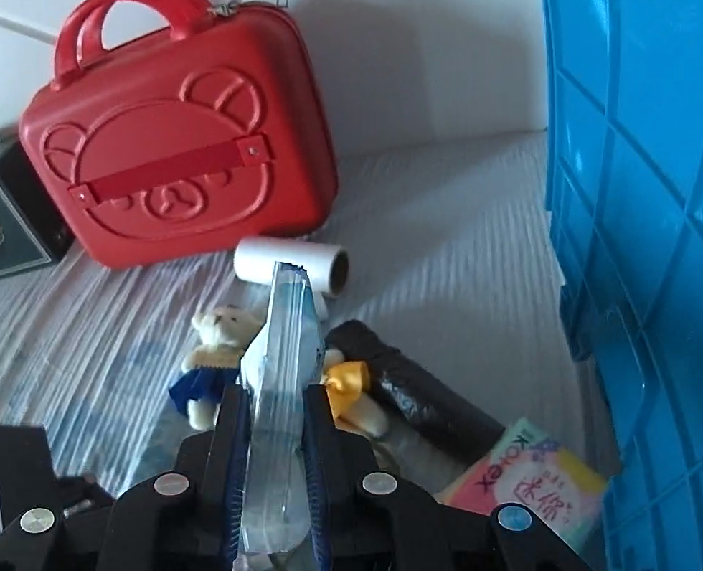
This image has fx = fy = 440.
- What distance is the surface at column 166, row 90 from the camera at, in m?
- 0.311 m
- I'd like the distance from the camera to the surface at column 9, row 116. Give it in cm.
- 45.3 cm
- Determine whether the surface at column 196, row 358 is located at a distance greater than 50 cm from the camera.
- No
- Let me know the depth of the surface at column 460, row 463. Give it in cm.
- 25.6 cm
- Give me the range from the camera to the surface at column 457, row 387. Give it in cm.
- 31.1 cm
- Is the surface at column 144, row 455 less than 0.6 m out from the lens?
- Yes
